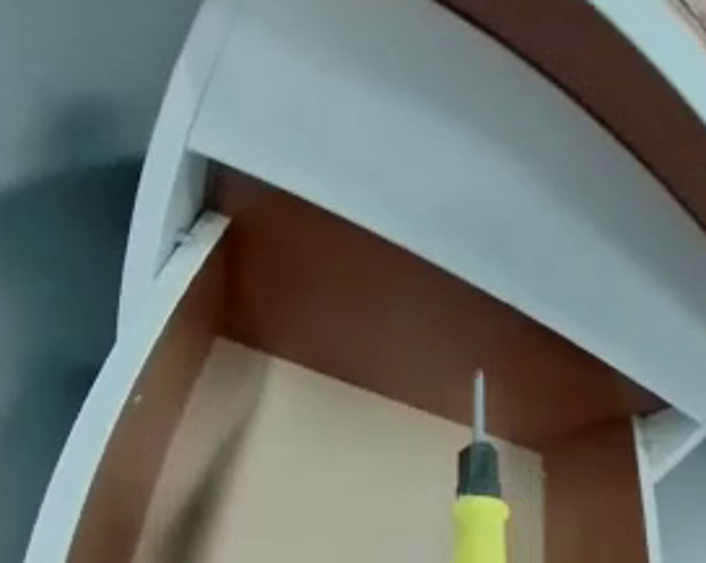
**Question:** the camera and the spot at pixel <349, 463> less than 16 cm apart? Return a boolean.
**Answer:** false

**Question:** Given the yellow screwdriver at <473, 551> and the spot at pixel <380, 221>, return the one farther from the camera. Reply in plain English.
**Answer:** The spot at pixel <380, 221> is further.

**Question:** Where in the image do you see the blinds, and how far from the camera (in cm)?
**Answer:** I don't see the blinds anywhere in the frame.

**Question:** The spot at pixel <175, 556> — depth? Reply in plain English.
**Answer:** 16.0 cm, roughly.

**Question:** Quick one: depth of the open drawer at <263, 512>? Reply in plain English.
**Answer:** 18.7 cm from the camera.

